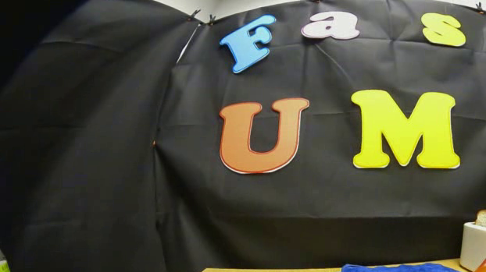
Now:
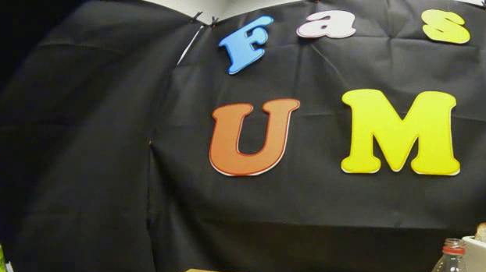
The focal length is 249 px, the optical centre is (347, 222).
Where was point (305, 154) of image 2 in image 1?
[317, 151]
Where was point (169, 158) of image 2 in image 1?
[176, 158]
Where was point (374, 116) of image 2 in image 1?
[382, 115]
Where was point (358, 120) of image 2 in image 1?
[367, 119]
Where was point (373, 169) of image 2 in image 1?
[383, 164]
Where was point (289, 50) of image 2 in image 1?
[294, 50]
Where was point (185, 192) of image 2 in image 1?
[196, 192]
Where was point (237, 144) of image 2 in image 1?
[248, 143]
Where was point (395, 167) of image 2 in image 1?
[403, 162]
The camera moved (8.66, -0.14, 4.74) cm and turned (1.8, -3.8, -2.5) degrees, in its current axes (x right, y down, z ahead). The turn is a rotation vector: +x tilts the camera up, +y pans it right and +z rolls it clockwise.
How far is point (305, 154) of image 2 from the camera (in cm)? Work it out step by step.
In image 1: (317, 151)
Lens distortion: too large to triangulate
Depth ≈ 65.8 cm
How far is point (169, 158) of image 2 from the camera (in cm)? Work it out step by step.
In image 1: (176, 158)
Lens distortion: too large to triangulate
Depth ≈ 65.9 cm
